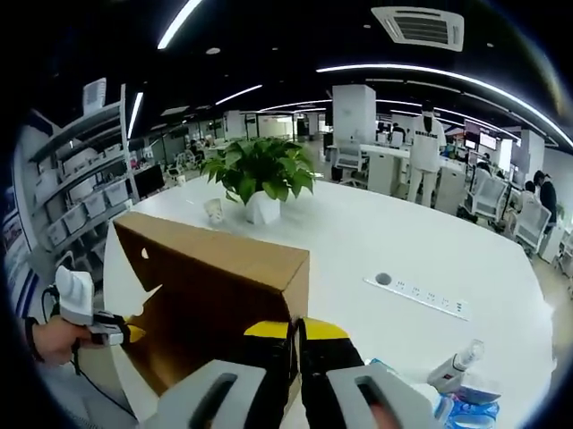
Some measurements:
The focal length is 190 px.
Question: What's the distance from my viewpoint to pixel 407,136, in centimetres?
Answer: 453.9

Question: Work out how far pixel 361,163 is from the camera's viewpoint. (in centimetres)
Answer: 289.2

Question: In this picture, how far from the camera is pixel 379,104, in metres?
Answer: 4.948

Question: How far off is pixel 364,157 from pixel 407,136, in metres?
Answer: 3.231

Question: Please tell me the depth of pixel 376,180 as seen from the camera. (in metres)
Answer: 2.841

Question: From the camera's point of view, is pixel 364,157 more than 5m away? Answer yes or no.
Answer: no

